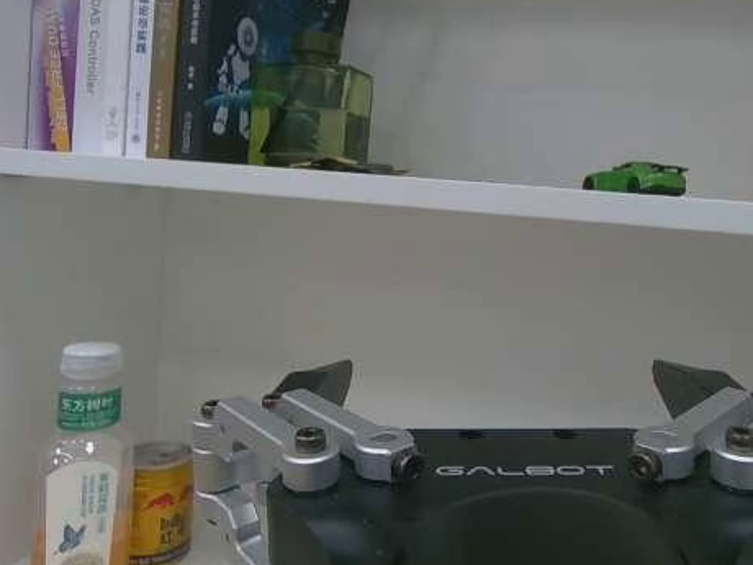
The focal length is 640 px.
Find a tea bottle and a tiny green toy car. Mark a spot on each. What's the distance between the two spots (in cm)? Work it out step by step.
Tea bottle: pixel (84, 480), depth ≈ 45.0 cm
Tiny green toy car: pixel (635, 177), depth ≈ 42.0 cm
Difference in the image plane ≈ 43.5 cm
Depth difference = 45.0 - 42.0 = 3.0 cm
Distance = sqrt(difference in the image plane^2 + depth difference^2) = sqrt(43.5^2 + 3.0^2) = 43.6 cm
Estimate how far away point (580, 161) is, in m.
0.602
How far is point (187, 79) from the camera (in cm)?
47.5
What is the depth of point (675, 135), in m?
0.584
